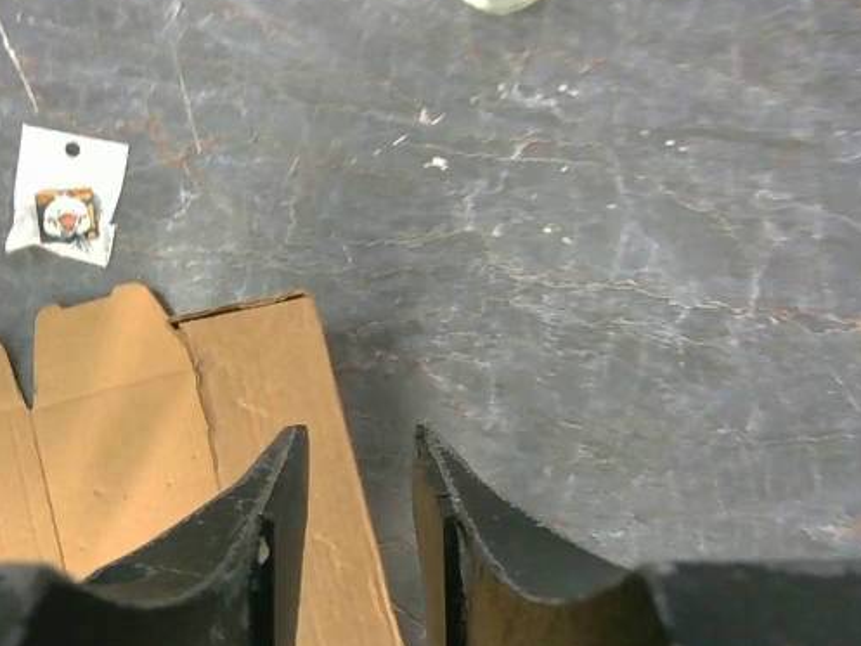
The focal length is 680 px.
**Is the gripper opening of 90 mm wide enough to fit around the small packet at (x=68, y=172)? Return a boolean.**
True

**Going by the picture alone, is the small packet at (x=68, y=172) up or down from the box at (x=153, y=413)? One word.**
Up.

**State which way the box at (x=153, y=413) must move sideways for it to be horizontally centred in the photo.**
Right.

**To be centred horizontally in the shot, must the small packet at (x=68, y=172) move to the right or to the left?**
Right.

